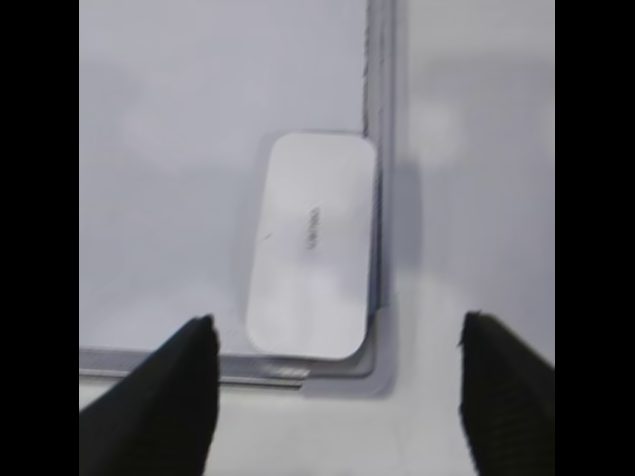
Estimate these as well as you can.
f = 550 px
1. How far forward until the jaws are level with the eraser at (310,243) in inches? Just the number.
6.4
